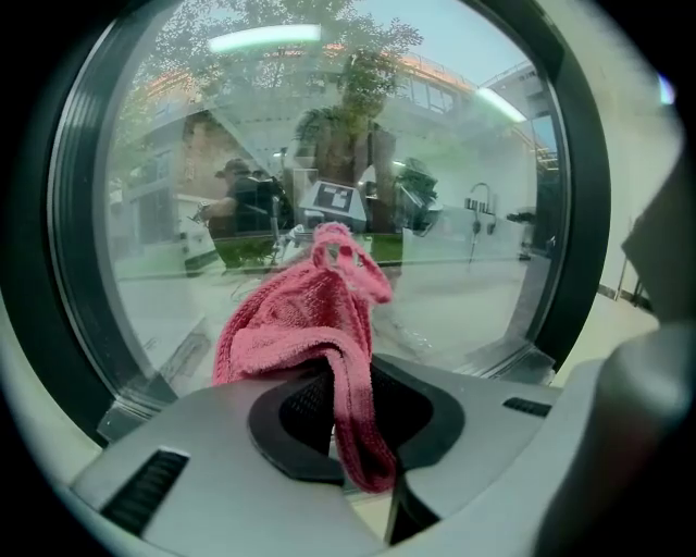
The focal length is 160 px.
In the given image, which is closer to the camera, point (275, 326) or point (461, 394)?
point (461, 394)

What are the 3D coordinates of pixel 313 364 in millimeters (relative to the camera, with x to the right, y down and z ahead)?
(-20, 50, 84)

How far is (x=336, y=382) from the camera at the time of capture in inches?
3.17

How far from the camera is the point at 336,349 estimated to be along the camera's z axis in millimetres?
86

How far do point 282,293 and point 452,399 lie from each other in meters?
0.097

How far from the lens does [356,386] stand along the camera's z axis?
7.9 cm

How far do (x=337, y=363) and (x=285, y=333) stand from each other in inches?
1.30

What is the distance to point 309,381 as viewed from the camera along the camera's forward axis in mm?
68

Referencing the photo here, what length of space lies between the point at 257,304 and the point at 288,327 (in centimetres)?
2.5

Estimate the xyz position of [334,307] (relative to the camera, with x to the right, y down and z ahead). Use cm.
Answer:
(-0.9, 1.9, 9.6)

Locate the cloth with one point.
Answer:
(310, 327)

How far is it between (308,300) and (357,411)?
0.232 ft

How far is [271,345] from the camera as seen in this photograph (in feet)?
0.250

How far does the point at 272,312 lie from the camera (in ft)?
0.290

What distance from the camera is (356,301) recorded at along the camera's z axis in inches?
3.88

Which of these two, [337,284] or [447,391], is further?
[337,284]

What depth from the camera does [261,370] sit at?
0.219ft
